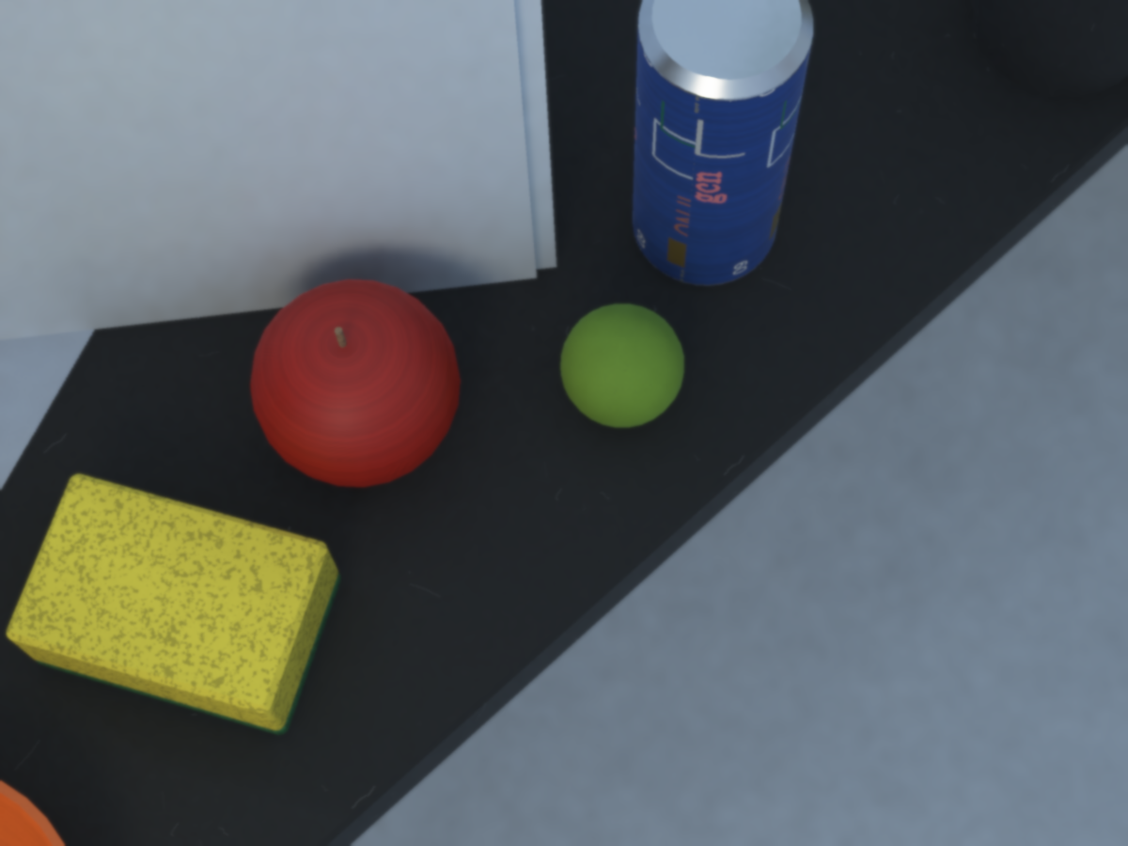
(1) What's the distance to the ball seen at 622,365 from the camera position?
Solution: 59.7 cm
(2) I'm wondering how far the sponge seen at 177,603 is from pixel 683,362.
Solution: 18.8 cm
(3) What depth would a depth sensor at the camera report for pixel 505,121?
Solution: 55.3 cm
